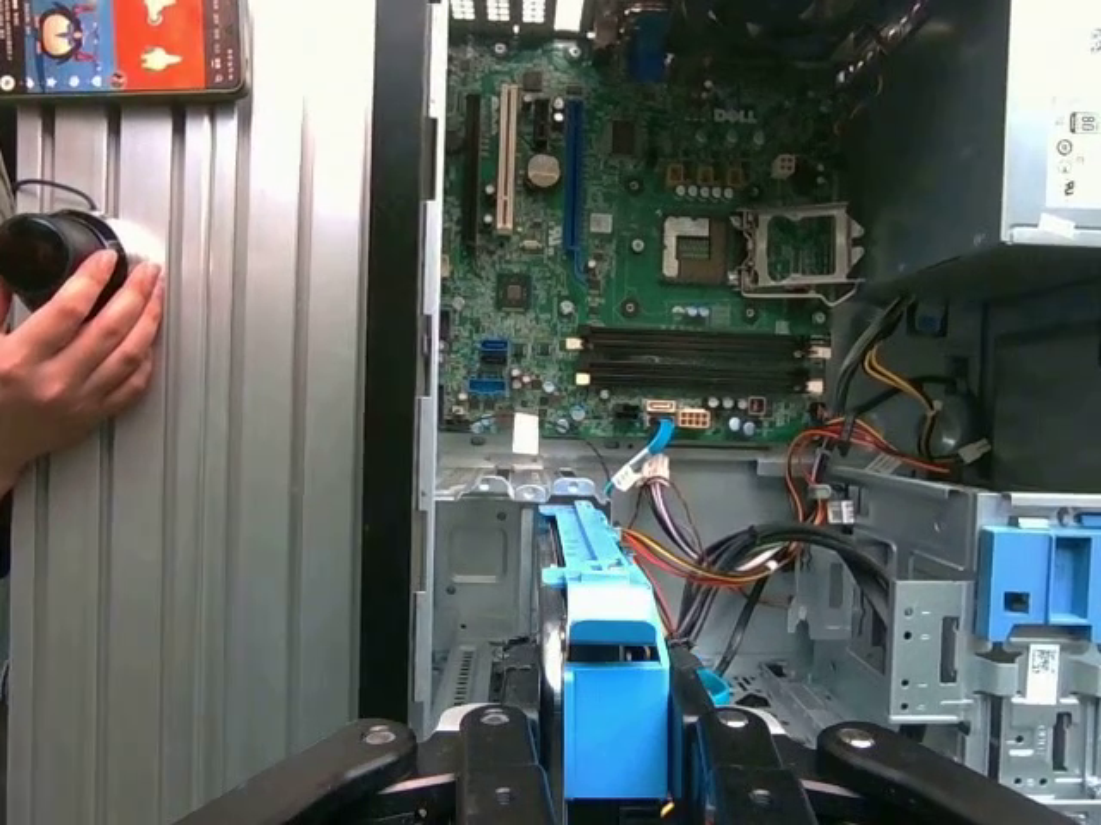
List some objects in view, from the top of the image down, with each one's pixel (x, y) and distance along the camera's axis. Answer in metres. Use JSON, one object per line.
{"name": "colorful illustrated case", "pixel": [69, 48], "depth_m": 0.411}
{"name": "computer power supply", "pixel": [974, 143], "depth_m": 0.302}
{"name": "black RAM slot", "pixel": [472, 186], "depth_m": 0.411}
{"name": "green motherboard", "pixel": [604, 229], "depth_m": 0.418}
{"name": "black cable bundle", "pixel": [888, 320], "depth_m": 0.411}
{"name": "black RAM slot", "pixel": [659, 342], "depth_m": 0.416}
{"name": "black RAM slot", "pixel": [754, 363], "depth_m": 0.420}
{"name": "black RAM slot", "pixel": [759, 378], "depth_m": 0.420}
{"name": "black cable bundle", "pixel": [726, 556], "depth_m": 0.385}

